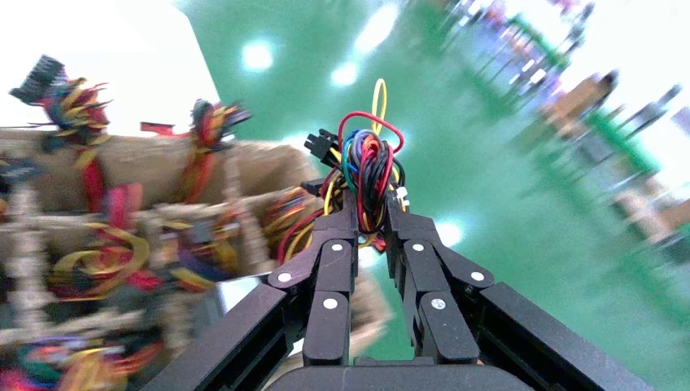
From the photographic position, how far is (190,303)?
1.155ft

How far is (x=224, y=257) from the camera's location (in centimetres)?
38.9

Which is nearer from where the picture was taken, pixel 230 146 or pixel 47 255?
pixel 47 255

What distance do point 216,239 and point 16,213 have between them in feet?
0.54

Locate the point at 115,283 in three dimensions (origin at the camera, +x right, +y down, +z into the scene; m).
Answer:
(-0.217, 0.079, 0.331)

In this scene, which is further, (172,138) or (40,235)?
(172,138)

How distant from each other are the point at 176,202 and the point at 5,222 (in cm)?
18.5

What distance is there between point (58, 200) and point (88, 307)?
0.418ft

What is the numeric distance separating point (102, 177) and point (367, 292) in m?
0.32

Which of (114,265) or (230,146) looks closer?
(114,265)

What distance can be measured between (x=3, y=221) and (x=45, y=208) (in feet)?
0.26

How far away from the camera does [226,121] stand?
16.89 inches

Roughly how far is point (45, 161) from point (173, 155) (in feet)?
0.40

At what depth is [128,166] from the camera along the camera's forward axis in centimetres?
40.0

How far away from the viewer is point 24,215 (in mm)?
293

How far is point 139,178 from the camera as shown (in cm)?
41.8

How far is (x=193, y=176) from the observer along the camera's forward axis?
449mm

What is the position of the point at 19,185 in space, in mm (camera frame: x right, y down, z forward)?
(-286, -12, 307)

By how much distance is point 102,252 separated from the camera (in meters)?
0.33

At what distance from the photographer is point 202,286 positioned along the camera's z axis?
1.179 feet

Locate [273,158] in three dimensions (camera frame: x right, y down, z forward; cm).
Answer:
(-10.4, -5.8, 50.6)
